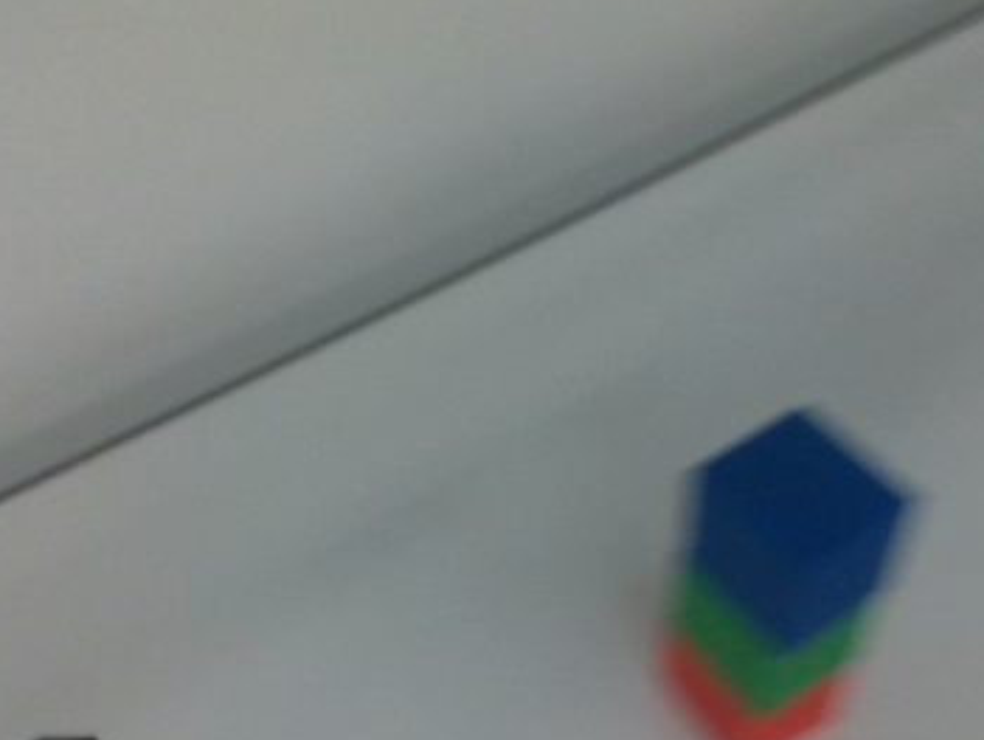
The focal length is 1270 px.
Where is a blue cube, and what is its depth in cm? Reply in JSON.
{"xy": [797, 507], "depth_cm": 40.3}
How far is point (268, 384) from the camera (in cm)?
62.5
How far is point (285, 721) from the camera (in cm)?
51.2
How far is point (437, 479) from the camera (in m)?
0.594
